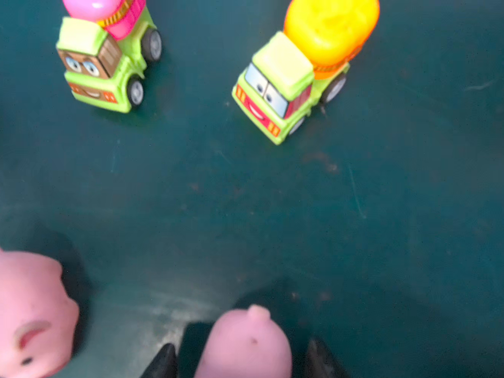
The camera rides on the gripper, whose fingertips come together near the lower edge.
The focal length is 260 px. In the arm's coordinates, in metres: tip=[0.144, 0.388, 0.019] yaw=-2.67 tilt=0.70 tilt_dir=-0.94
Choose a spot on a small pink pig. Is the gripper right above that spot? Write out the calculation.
Small pink pig: at (20, 314)
Going straight down, the gripper lands at: (233, 355)
Offset right in the picture ≈ -0.075 m
Offset up in the picture ≈ 0.014 m
Picture right, in the arm's axes = (cos(yaw), sin(yaw)) = (cos(-2.67), sin(-2.67)) = (-0.891, -0.454)
Picture up, in the arm's axes = (-sin(yaw), cos(yaw)) = (0.454, -0.891)
Move = offset right * picture right + offset up * picture up = -0.075 * (-0.891, -0.454) + 0.014 * (0.454, -0.891) = (0.073, 0.022) m
New position = tip + move = (0.144, 0.388) + (0.073, 0.022) = (0.217, 0.410) m
Distance to move = sqrt(0.073^2 + 0.022^2) = 0.076 m
Lined up (within 0.02 m)? 0.076 >= 0.02, so no
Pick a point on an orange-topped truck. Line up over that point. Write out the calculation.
Orange-topped truck: at (293, 75)
Going straight down, the gripper lands at: (233, 355)
Offset right in the picture ≈ 0.024 m
Offset up in the picture ≈ 0.090 m
Picture right, in the arm's axes = (cos(yaw), sin(yaw)) = (cos(-2.67), sin(-2.67)) = (-0.891, -0.454)
Picture up, in the arm's axes = (-sin(yaw), cos(yaw)) = (0.454, -0.891)
Move = offset right * picture right + offset up * picture up = 0.024 * (-0.891, -0.454) + 0.090 * (0.454, -0.891) = (0.019, -0.091) m
New position = tip + move = (0.144, 0.388) + (0.019, -0.091) = (0.163, 0.297) m
Distance to move = sqrt(0.019^2 + (-0.091)^2) = 0.093 m
Lined up before the move (within 0.02 m)? 0.093 >= 0.02, so no
